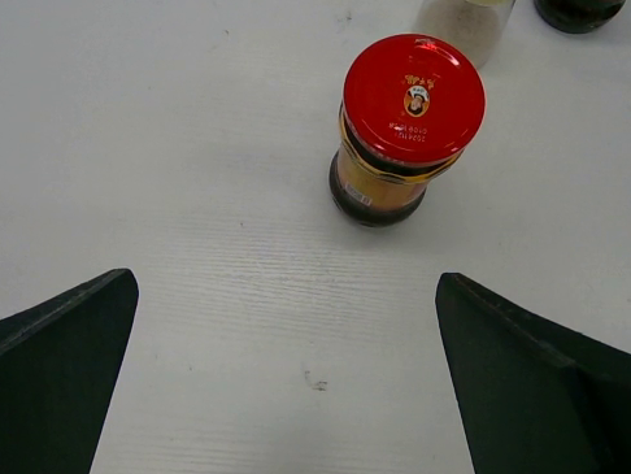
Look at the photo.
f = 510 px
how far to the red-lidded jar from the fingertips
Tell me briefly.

11.8 cm from the fingertips.

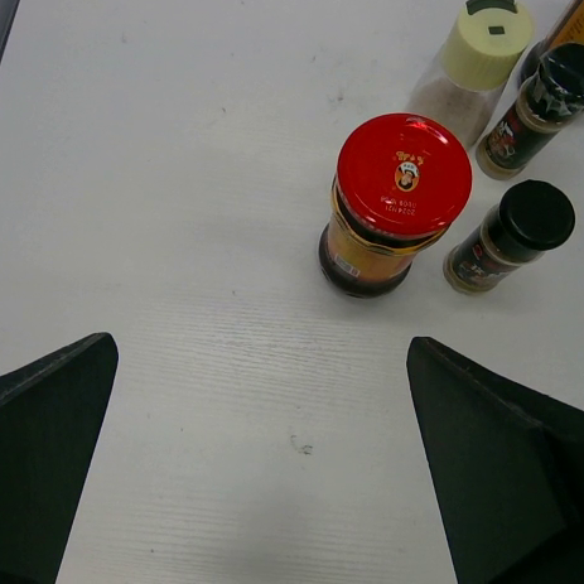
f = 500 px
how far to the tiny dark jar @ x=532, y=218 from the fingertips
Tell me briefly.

18.6 cm from the fingertips.

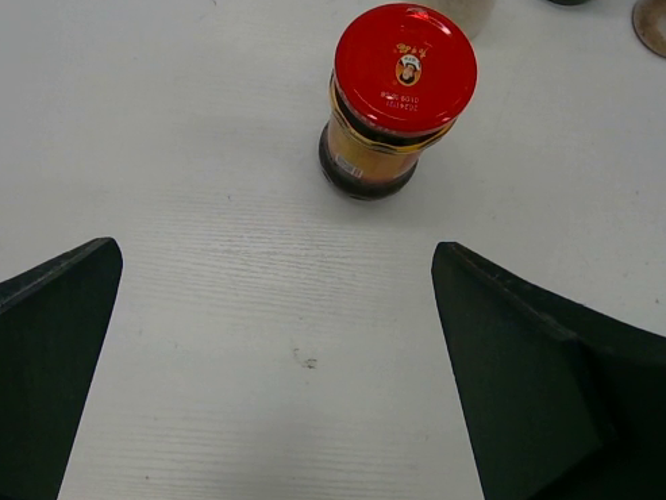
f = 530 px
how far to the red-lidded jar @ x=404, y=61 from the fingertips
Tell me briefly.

12.5 cm from the fingertips.

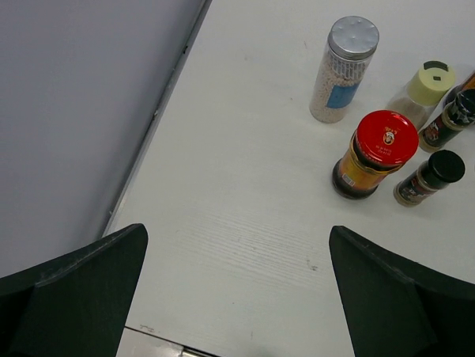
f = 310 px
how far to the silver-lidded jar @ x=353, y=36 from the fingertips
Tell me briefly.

30.4 cm from the fingertips.

